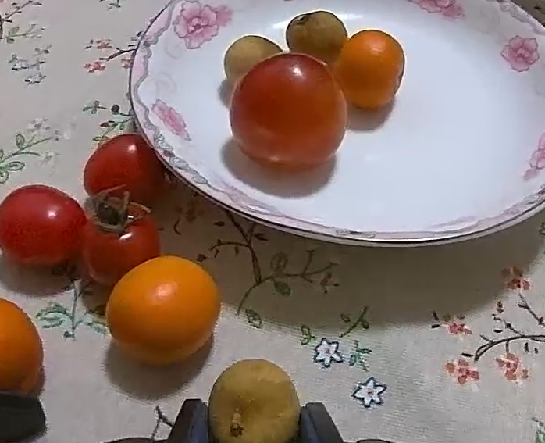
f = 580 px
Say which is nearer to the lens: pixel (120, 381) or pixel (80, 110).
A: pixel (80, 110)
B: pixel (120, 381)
B
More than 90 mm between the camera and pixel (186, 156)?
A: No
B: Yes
B
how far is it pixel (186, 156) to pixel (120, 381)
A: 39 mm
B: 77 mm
B
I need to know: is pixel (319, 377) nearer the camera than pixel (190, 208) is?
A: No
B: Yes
B
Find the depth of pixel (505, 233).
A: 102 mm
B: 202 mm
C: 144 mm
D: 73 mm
B
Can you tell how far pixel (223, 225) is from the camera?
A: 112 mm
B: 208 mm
B
